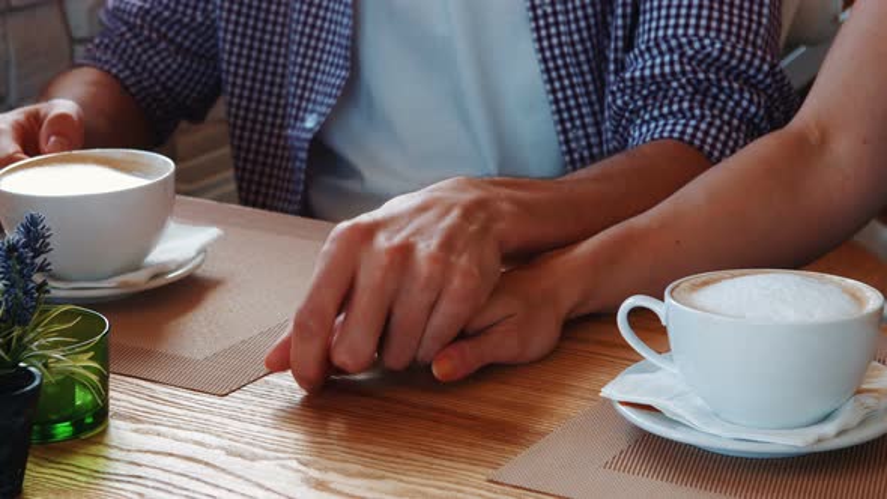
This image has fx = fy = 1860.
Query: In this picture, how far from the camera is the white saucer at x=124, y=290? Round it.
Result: Approx. 1.3 m.
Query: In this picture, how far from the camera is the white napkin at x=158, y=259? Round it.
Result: Approx. 1.4 m.
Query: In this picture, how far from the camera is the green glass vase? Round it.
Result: Approx. 1.1 m.
